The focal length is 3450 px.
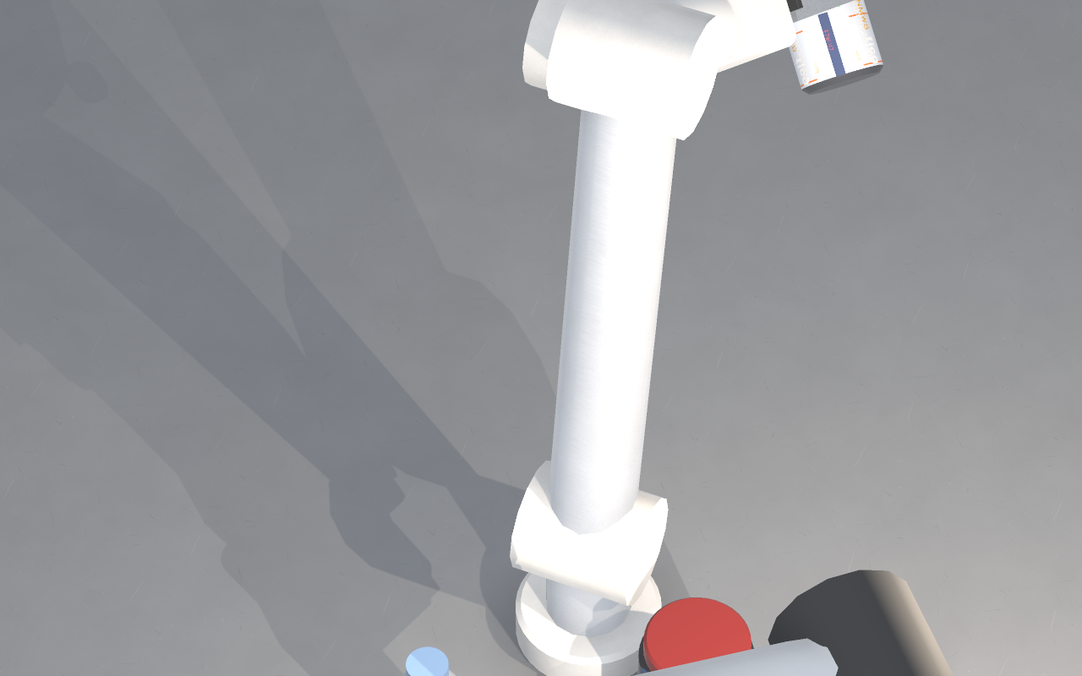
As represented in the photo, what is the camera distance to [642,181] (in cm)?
224.1

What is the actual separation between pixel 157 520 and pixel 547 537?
0.354m

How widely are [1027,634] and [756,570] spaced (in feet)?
0.681

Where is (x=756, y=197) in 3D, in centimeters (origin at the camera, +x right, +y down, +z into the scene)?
(17.8, -11.7, 286.4)

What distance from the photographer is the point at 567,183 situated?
113.20 inches

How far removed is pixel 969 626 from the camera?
257.6 cm

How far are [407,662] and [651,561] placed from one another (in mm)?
200

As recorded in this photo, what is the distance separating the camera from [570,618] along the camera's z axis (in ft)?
8.254

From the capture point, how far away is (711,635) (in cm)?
242.8

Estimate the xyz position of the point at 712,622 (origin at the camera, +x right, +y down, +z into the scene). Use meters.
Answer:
(0.121, 0.201, 2.436)

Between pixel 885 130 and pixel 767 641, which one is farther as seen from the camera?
pixel 885 130

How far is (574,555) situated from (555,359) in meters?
0.331

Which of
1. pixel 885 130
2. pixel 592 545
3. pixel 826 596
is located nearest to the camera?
pixel 826 596

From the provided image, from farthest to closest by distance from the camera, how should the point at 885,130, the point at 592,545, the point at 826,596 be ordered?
the point at 885,130, the point at 592,545, the point at 826,596

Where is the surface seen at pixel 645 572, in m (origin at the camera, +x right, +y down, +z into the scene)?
(0.075, 0.169, 2.490)

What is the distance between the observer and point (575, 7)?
218.8cm

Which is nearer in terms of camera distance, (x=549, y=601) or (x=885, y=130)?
(x=549, y=601)

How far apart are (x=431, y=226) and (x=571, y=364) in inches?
20.14

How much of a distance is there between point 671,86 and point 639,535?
0.401 metres

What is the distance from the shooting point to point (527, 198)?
9.398 feet

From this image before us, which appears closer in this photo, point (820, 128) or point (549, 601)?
point (549, 601)

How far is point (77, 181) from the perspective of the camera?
287.9 cm

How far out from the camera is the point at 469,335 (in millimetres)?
2766
